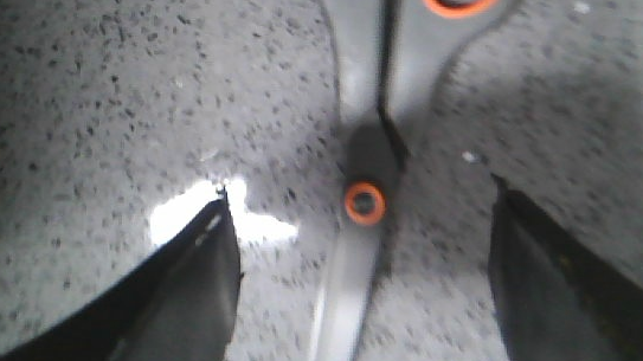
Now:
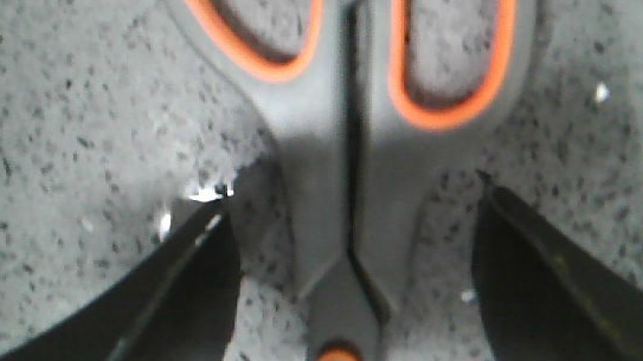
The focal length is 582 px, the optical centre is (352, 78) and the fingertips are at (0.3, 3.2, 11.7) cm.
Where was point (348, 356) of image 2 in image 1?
[374, 188]
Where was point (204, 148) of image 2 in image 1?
[273, 30]
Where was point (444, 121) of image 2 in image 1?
[458, 14]
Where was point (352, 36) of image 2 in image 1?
out of view
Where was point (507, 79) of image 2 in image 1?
out of view
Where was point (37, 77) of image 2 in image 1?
out of view
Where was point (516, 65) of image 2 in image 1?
out of view
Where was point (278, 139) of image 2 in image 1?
[332, 20]
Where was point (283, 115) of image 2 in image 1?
[337, 1]
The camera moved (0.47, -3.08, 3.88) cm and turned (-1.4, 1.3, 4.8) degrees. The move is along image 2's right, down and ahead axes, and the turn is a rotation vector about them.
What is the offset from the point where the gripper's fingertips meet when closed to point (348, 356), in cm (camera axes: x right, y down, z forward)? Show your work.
Match in image 1: (374, 188)
Lens distortion: small
Corrected for the turn = (374, 188) rotated by (1.4, -1.3, -4.8) degrees = (369, 172)
Parallax in y = 172 − 356 = -184 px
Pixels from centre = 172 − 78 = 94 px
Depth = (focal length × move down − pixels from centre × move ahead) ÷ parallax = (582 × (-3.08) − 94 × 3.88) ÷ (-184) = (-1792.56 − 364.72) ÷ (-184) = -2157.28 ÷ (-184) = 11.7 cm
Right of the camera = (x − centre x) × depth ÷ focal length = (348 − 352) × 11.7 ÷ 582 = -0.1 cm
Down from the camera = (y − centre y) × depth ÷ focal length = (356 − 78) × 11.7 ÷ 582 = 5.6 cm
Offset = (right, down, depth) − fingertips = (-0.1, 5.6, 11.7) − (0.3, 3.2, 11.7) = (-0.4, 2.4, 0.0) cm
Between the fingers? no
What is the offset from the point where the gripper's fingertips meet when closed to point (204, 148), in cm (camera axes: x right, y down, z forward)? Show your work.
Match in image 1: (273, 30)
Lens distortion: small
Corrected for the turn = (273, 30) rotated by (1.4, -1.3, -4.8) degrees = (255, 23)
Parallax in y = 23 − 148 = -125 px
Pixels from centre = 23 − 78 = -55 px
Depth = (focal length × move down − pixels from centre × move ahead) ÷ parallax = (582 × (-3.08) − (-55) × 3.88) ÷ (-125) = (-1792.56 − (-213.4)) ÷ (-125) = -1579.16 ÷ (-125) = 12.6 cm
Right of the camera = (x − centre x) × depth ÷ focal length = (204 − 352) × 12.6 ÷ 582 = -3.2 cm
Down from the camera = (y − centre y) × depth ÷ focal length = (148 − 78) × 12.6 ÷ 582 = 1.5 cm
Offset = (right, down, depth) − fingertips = (-3.2, 1.5, 12.6) − (0.3, 3.2, 11.7) = (-3.5, -1.7, 0.9) cm
Between the fingers? maybe
